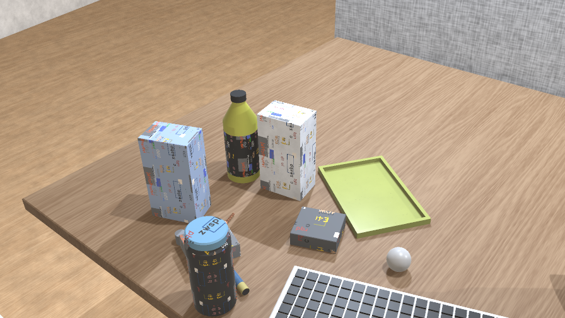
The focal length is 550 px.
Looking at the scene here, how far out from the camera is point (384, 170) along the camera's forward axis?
1.135 meters

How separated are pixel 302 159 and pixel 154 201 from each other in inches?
11.21

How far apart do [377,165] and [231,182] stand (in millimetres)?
307

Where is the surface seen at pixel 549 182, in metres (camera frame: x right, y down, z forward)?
(0.533, 0.046, 1.096)

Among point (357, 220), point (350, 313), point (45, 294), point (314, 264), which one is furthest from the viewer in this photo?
point (45, 294)

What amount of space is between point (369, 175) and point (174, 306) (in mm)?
480

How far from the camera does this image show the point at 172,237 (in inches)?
38.64

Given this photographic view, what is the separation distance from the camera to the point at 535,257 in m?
0.922

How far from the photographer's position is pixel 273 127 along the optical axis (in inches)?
39.41

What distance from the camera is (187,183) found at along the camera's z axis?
37.77 inches

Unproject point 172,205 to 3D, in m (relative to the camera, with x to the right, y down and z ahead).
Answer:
(-0.200, 0.084, 1.001)

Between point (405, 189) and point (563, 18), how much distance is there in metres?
0.635

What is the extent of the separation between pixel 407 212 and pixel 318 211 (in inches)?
6.72

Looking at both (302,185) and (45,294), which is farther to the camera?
(45,294)

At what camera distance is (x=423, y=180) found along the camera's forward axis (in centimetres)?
111.0

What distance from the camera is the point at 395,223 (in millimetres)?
983

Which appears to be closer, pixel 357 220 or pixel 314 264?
pixel 314 264

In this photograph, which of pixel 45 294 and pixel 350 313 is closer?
pixel 350 313

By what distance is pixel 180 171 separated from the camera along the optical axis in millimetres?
949

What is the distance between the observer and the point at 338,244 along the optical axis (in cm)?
94.9

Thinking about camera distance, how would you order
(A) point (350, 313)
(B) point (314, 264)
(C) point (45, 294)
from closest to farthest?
(A) point (350, 313), (B) point (314, 264), (C) point (45, 294)

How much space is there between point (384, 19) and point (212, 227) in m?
1.072

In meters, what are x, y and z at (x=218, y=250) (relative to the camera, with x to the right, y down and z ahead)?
(-0.089, 0.127, 0.760)
